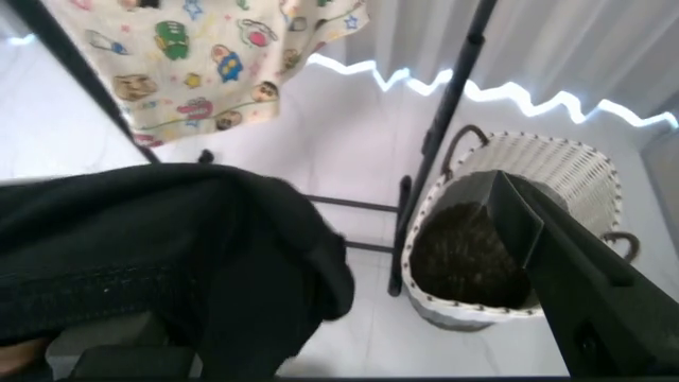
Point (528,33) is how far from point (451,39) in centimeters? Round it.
about 25 cm

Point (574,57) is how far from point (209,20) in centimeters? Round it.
about 125 cm

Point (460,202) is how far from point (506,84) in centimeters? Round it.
about 66 cm

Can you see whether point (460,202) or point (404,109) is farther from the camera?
point (404,109)

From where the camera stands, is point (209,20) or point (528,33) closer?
point (209,20)

